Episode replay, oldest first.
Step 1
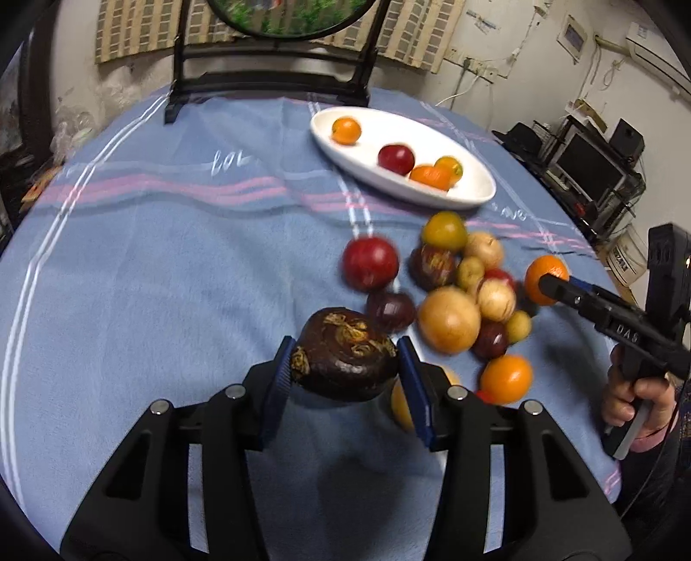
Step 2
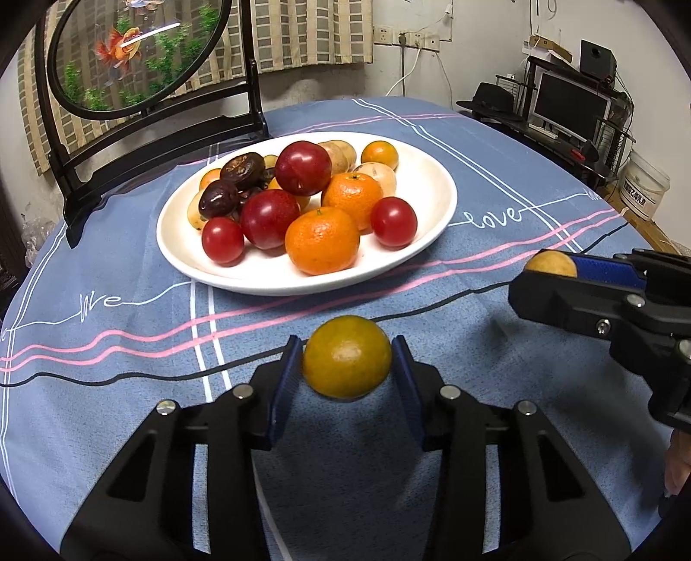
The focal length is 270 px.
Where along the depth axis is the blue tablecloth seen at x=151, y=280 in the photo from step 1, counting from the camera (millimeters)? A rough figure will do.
Approx. 143 millimeters.
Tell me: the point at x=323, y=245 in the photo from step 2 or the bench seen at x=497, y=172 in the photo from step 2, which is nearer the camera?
The point at x=323, y=245 in the photo from step 2.
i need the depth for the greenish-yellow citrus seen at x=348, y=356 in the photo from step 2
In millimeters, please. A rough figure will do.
Approx. 103 millimeters.
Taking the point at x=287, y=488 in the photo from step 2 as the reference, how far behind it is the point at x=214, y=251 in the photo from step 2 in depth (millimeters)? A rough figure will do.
Approx. 70 millimeters.
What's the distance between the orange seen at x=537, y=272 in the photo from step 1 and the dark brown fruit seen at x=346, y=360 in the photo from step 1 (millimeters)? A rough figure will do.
Approx. 191 millimeters.
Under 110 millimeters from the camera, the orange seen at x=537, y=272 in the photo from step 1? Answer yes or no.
No.
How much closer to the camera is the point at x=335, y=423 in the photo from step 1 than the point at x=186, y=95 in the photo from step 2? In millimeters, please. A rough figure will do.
474 millimeters.
